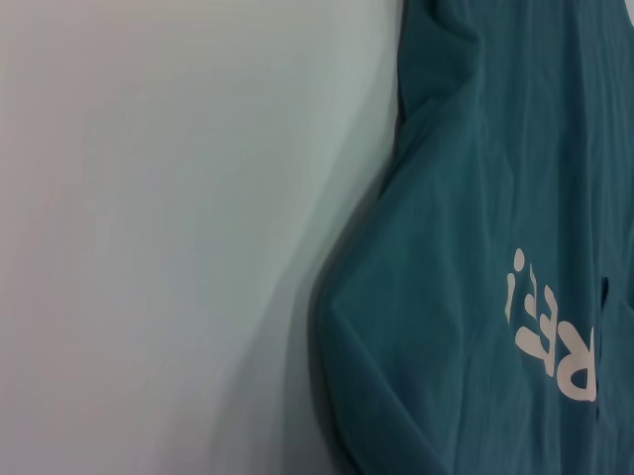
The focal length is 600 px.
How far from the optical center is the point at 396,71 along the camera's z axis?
0.264 m

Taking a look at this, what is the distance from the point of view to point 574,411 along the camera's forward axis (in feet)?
1.315

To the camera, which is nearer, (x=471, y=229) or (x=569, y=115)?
(x=471, y=229)

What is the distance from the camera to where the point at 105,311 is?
14.0cm

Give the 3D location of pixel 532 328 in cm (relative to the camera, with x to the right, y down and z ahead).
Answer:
(13.1, 5.1, 35.9)

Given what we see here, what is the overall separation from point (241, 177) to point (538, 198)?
0.273 m

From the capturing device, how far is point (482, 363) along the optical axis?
293 millimetres

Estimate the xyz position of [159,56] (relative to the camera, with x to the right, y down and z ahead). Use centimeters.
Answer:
(-4.0, -4.9, 16.0)

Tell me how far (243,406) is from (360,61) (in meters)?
0.141

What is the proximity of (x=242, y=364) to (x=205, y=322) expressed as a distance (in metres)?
0.019

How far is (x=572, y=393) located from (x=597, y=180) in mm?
197

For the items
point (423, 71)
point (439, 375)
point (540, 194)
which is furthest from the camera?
point (540, 194)

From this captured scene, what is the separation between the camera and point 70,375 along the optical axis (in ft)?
0.434

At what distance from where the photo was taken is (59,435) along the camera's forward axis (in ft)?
0.424

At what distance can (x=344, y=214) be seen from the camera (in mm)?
221

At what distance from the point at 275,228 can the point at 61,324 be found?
0.076 metres

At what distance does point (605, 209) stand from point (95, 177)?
0.490 metres

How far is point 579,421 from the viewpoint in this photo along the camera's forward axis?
40.0cm

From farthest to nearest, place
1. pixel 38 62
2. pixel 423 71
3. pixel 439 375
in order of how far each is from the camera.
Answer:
pixel 423 71
pixel 439 375
pixel 38 62

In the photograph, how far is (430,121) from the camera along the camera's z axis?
0.848 feet

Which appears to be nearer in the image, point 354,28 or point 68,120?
point 68,120

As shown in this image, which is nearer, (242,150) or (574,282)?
(242,150)

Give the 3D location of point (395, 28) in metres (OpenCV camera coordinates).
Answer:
(0.037, -0.094, 0.266)
